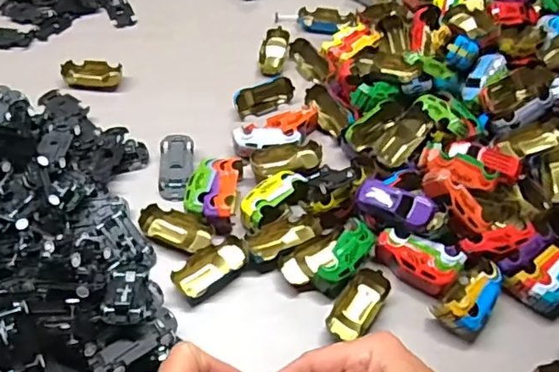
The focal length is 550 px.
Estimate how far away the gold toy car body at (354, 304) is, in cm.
41.7
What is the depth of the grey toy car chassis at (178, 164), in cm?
50.7
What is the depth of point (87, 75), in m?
0.59
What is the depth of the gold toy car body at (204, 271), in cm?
44.2
